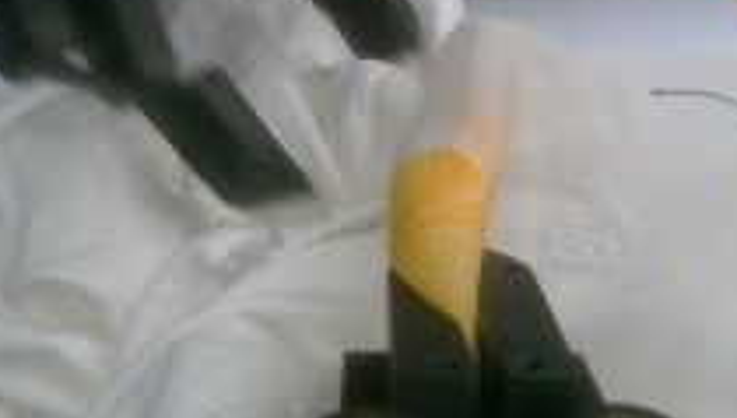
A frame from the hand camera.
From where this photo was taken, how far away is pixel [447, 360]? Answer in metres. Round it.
around 0.08 metres
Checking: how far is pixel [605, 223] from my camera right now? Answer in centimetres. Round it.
around 17 centimetres
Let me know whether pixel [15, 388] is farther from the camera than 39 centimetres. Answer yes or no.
no
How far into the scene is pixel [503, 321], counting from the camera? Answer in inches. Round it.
around 4 inches
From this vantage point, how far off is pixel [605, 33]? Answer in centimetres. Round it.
around 42 centimetres
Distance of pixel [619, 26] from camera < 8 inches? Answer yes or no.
no
